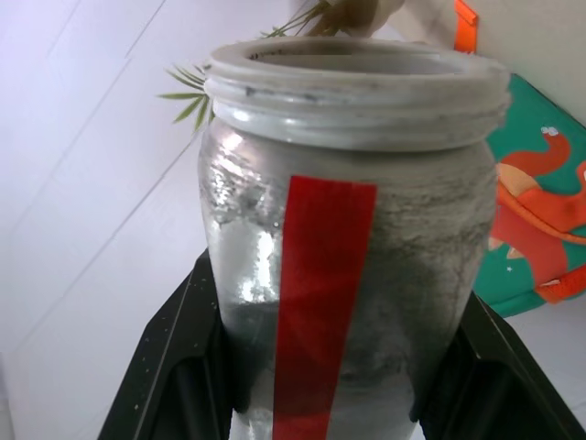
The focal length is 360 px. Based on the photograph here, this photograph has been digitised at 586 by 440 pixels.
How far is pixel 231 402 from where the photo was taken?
7.1cm

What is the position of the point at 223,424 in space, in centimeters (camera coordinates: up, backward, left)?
(-3.8, -6.7, 1.3)

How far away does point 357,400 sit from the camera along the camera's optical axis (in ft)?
0.20

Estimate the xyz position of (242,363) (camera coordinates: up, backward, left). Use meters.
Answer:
(-0.025, -0.064, 0.009)

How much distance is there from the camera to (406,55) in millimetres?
73

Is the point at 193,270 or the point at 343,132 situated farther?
the point at 193,270

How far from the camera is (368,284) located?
0.178ft

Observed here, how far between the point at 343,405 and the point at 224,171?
45mm

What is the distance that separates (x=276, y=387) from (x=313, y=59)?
0.06 metres

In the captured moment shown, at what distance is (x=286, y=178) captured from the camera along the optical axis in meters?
0.05

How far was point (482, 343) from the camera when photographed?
0.199 feet

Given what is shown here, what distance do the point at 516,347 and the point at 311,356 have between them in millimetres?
36

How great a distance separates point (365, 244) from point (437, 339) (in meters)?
0.02

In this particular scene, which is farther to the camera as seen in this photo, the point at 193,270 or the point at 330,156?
the point at 193,270

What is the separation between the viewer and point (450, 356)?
0.06 meters

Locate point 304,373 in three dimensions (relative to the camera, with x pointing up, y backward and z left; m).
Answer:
(-0.025, -0.059, -0.002)

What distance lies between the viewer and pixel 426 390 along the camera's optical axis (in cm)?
6.7

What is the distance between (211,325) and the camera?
61 millimetres
